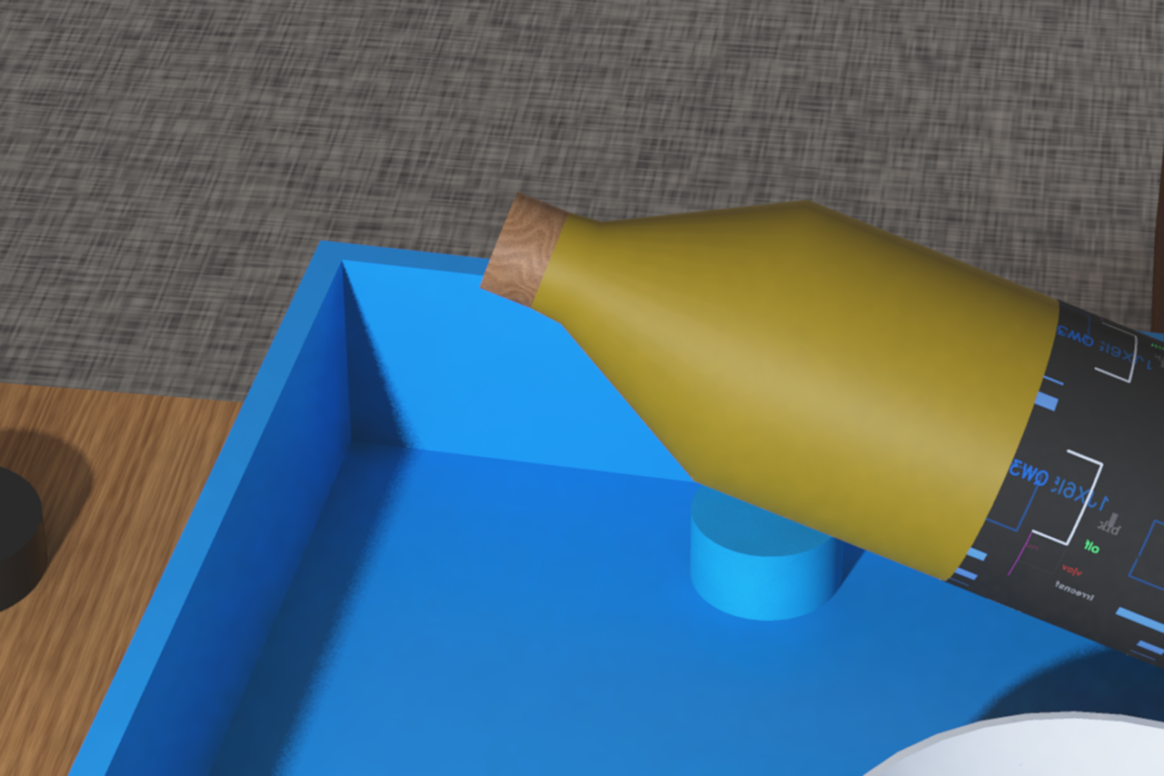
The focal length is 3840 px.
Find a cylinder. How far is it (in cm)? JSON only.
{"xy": [759, 560], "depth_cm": 117.6}
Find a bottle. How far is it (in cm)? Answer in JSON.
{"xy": [877, 396], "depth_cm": 106.8}
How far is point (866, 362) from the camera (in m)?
1.068
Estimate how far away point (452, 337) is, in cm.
123.4
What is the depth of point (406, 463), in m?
1.256
